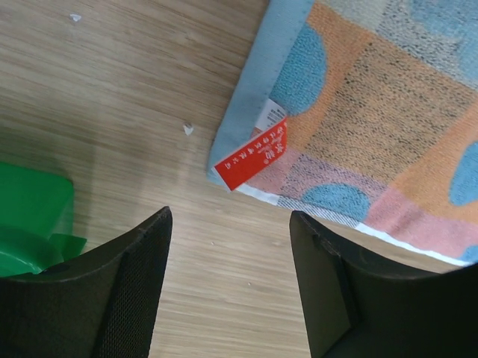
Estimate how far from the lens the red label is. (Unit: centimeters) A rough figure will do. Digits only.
14
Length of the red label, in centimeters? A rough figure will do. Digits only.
4
